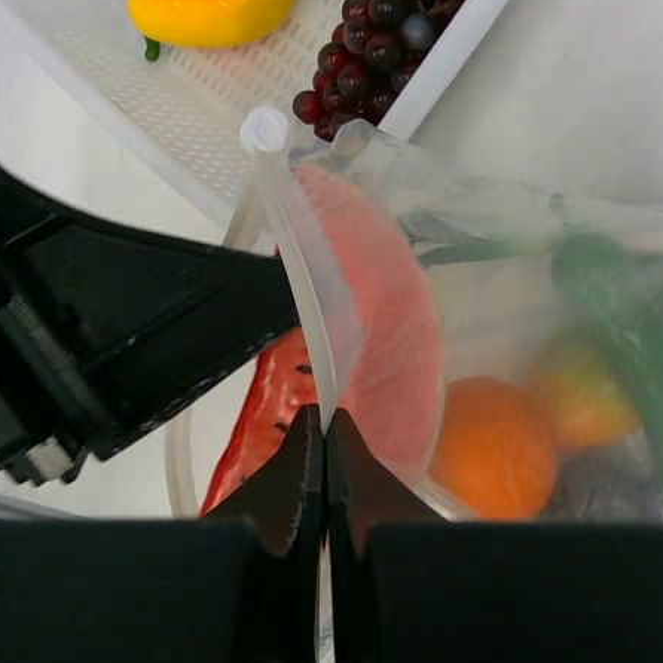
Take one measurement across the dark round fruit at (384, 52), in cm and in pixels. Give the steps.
True size ≈ 2.0 cm
Edges: (367, 44), (399, 60)
Size in pixels = sqrt((399 - 367)^2 + (60 - 44)^2) = 36 px
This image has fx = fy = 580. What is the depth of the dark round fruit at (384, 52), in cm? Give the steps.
Depth = focal length * true size / size in pixels = 580 * 2.0 / 36 = 32.2 cm
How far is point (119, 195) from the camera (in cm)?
49.4
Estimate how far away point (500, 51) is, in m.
0.357
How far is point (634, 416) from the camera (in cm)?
32.2
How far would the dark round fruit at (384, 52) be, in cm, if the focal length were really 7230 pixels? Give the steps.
Depth = focal length * true size / size in pixels = 7230 * 2.0 / 36 = 401.7 cm
